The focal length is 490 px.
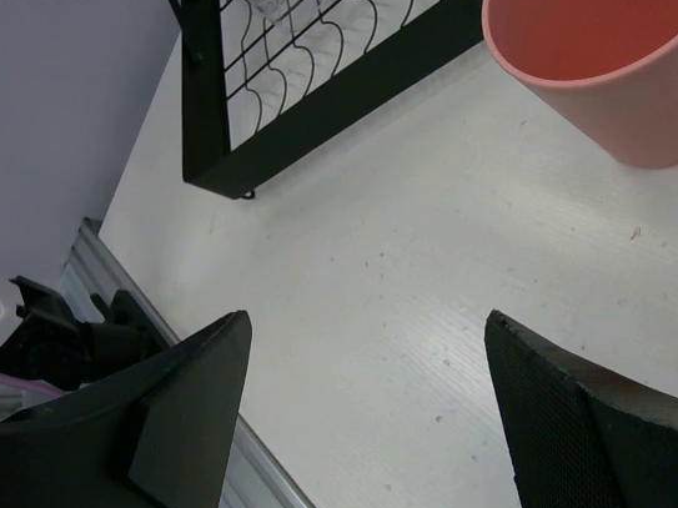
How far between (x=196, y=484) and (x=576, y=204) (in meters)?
0.249

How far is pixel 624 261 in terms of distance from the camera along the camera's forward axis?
0.824ft

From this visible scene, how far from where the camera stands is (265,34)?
0.507 metres

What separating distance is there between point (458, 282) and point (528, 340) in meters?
0.207

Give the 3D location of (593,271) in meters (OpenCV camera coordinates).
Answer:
(0.140, 0.010, 0.261)

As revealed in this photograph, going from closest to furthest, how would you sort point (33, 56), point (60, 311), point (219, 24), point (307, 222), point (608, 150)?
1. point (608, 150)
2. point (307, 222)
3. point (60, 311)
4. point (219, 24)
5. point (33, 56)

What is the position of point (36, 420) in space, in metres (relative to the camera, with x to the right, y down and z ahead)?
(-0.041, 0.023, 0.069)

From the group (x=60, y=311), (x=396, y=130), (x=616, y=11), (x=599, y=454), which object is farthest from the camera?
(x=60, y=311)

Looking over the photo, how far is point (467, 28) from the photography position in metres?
0.309

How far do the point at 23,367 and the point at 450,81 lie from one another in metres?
0.432

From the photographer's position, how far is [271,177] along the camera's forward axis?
0.440m

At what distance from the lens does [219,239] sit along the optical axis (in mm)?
510

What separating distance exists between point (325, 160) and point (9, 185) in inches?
19.04

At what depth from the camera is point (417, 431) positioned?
31.5cm

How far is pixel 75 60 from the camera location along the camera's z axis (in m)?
0.647

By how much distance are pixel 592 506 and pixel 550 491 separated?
1.9cm

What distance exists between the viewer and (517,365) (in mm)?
114

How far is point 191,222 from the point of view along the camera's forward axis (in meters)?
0.554

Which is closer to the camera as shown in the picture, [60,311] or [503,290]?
[503,290]

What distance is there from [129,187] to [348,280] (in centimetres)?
43.3

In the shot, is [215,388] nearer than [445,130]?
Yes

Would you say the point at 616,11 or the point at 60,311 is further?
the point at 60,311

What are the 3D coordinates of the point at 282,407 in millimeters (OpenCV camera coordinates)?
(-45, 124, 401)
